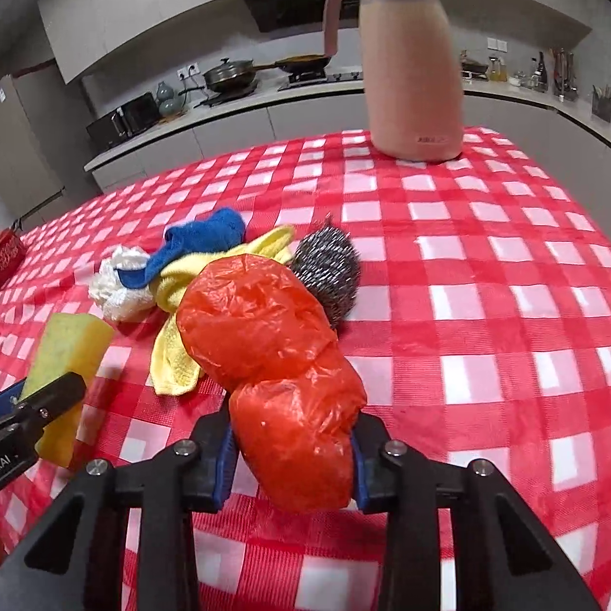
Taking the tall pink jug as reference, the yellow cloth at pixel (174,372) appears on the left side in the photo.
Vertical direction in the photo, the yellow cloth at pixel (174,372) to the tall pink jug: up.
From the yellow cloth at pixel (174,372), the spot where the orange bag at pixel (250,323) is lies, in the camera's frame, 57 millimeters right, 33 millimeters up and 76 millimeters back.
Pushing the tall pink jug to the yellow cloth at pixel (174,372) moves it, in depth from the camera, closer
